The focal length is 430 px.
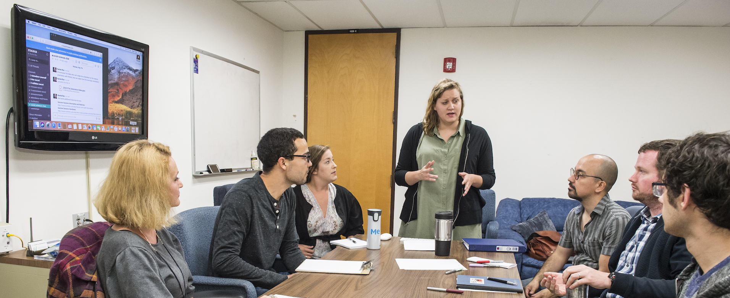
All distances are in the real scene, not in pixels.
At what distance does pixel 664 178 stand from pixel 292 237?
1.60 m

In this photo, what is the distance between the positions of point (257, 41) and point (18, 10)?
96.0 inches

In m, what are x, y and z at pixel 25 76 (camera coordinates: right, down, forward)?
(-1.63, -0.35, 2.10)

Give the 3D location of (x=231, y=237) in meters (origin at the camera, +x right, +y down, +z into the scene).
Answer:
(-0.55, 0.37, 1.81)

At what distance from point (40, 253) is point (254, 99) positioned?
2534 mm

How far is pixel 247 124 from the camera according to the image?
4223 millimetres

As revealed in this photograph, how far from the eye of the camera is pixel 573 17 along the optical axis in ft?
13.3

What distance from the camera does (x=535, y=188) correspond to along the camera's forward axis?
446 centimetres

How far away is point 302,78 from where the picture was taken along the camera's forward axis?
16.2 ft

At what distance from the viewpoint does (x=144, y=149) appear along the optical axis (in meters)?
1.37

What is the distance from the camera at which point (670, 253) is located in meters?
1.43

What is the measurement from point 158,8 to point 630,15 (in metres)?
3.94

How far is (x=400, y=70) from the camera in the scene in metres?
4.70

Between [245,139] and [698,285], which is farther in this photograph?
[245,139]

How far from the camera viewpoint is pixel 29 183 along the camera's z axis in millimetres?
2236

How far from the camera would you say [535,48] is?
4.41 meters

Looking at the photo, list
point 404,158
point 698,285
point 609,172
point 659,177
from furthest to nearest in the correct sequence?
point 404,158
point 609,172
point 659,177
point 698,285

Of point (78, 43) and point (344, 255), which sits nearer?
point (344, 255)

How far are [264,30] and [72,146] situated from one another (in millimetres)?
2529

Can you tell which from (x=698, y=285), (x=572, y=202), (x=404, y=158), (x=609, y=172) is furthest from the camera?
(x=572, y=202)

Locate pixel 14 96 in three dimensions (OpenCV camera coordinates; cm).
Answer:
(-169, -25, 209)

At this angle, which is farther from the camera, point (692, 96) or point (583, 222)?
point (692, 96)

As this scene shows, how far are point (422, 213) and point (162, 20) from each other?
7.56 ft
